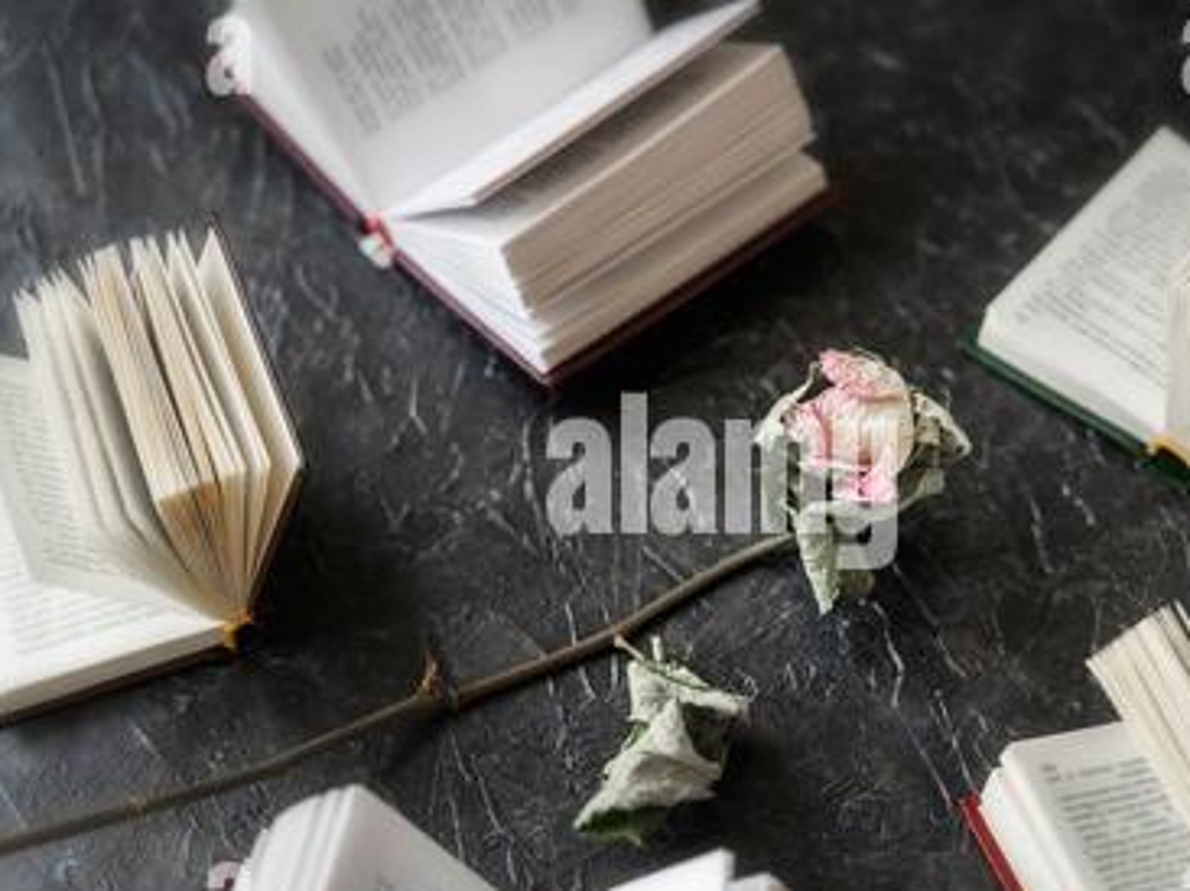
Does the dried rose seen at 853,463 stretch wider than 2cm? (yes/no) Yes
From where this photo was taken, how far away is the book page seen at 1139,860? 67.3cm
